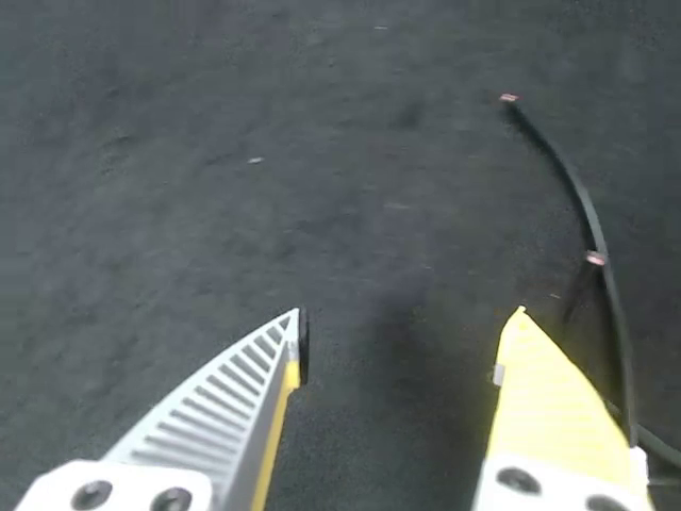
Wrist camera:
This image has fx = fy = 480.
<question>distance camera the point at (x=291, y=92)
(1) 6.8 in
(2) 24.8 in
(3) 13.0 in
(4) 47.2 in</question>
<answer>(1) 6.8 in</answer>
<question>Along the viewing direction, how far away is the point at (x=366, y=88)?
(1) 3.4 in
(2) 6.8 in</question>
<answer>(2) 6.8 in</answer>
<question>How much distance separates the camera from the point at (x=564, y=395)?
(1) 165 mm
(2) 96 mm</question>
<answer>(2) 96 mm</answer>
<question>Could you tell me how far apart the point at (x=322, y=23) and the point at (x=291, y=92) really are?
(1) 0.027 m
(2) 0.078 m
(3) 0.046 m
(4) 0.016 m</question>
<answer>(1) 0.027 m</answer>
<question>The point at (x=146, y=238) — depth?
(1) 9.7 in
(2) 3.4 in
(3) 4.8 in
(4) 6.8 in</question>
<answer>(4) 6.8 in</answer>
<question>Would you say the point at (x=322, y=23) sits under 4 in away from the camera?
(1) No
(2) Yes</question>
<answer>(1) No</answer>
